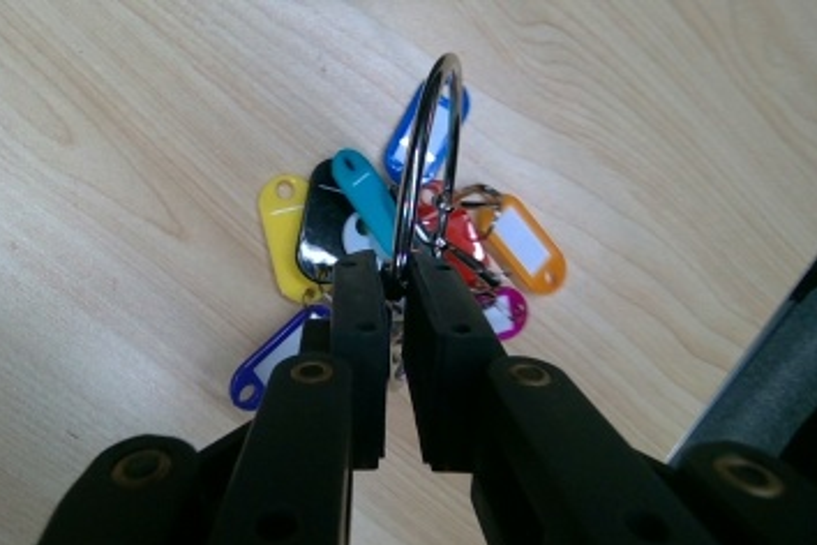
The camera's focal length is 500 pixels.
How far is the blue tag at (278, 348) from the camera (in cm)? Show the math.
True span ≈ 4.6 cm
Endpoints: (236, 402), (311, 306)
Span in the image = √((311 − 236)² + (402 − 306)²) = 122 px
Distance = focal length × true span / span in the image = 500 × 4.6 / 122 = 18.9 cm
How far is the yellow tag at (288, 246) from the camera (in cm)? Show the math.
True span ≈ 4.5 cm
Endpoints: (281, 176), (294, 297)
Span in the image = √((294 − 281)² + (297 − 176)²) = 122 px
Distance = focal length × true span / span in the image = 500 × 4.5 / 122 = 18.4 cm
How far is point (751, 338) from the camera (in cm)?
23.6
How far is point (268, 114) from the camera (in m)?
0.184
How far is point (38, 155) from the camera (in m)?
0.170
